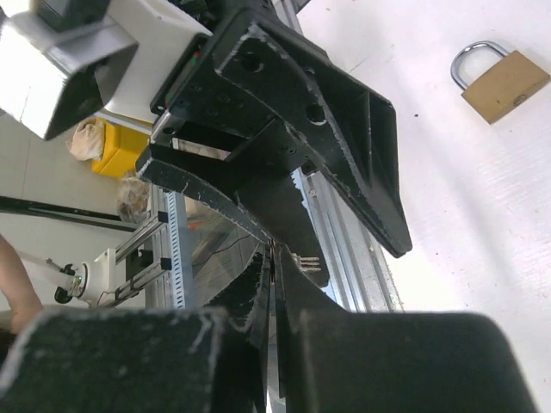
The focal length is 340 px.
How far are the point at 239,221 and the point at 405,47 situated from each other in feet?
1.379

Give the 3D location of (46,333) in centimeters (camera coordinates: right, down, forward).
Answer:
(-2.3, 1.2, 3.3)

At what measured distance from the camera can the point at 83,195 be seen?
251.3 cm

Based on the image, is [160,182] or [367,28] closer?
[160,182]

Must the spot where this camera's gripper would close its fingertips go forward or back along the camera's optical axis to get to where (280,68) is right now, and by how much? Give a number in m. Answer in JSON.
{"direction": "back", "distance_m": 0.029}

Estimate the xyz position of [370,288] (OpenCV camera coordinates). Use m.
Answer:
(0.124, 0.106, 0.442)

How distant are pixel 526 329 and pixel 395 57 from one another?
14.87 inches

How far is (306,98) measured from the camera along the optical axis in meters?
0.130

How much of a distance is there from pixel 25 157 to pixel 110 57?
2.795 metres

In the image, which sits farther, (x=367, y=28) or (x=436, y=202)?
(x=367, y=28)

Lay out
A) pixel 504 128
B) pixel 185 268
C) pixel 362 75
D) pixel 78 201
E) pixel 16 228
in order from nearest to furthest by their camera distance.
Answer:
pixel 504 128 < pixel 362 75 < pixel 185 268 < pixel 16 228 < pixel 78 201

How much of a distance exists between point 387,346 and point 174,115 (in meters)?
0.146

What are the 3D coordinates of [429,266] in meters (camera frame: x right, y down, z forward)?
(0.180, 0.068, 0.394)

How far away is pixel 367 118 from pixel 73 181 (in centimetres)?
281.8

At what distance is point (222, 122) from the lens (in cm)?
16.4

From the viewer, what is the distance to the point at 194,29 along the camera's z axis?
13.5 cm

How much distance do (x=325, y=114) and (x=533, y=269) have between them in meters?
0.318

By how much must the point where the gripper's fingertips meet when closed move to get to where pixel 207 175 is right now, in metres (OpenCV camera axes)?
(-0.035, -0.035, 0.026)

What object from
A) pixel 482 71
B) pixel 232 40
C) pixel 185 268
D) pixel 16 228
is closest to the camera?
pixel 232 40

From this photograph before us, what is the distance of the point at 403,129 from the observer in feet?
1.475

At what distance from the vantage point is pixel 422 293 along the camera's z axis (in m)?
0.394

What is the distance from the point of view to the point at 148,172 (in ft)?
0.550

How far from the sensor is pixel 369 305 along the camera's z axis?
1.404 feet

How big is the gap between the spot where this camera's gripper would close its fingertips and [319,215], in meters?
0.380

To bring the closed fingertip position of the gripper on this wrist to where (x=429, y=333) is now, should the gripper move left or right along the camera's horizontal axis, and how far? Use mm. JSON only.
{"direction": "right", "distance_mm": 16}

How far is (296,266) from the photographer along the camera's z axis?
0.366 ft

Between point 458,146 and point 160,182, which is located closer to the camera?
point 160,182
